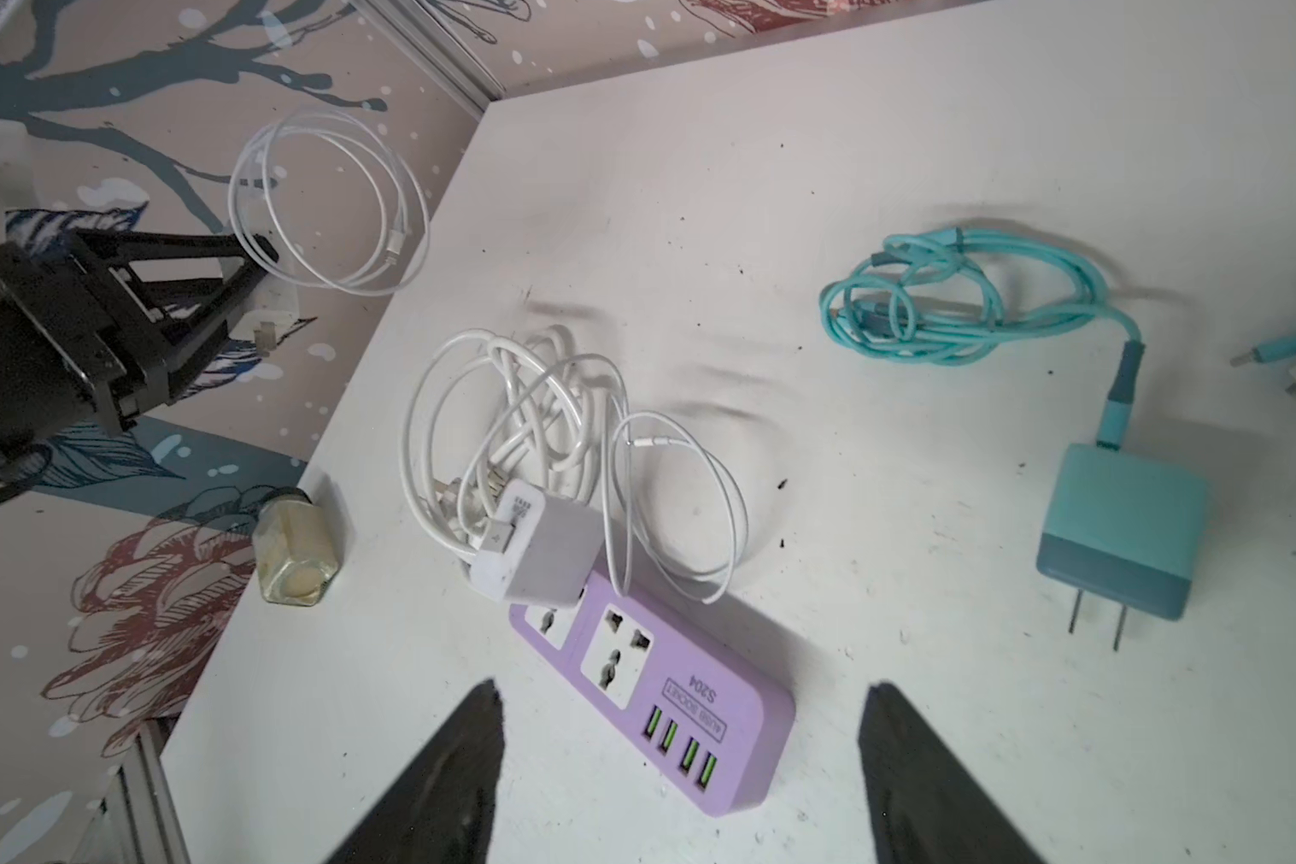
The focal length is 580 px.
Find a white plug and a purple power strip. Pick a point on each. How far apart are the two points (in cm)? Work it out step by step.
White plug: pixel (542, 545), depth ~ 27.1 cm
Purple power strip: pixel (683, 698), depth ~ 24.9 cm
Gap in the image plane ~ 8.7 cm
Depth gap = 27.1 - 24.9 = 2.2 cm
Distance = sqrt(gap in the image plane**2 + depth gap**2) = sqrt(8.7**2 + 2.2**2) = 9.0 cm
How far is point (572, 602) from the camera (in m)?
0.298
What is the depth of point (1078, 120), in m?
0.279
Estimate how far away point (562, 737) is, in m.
0.312
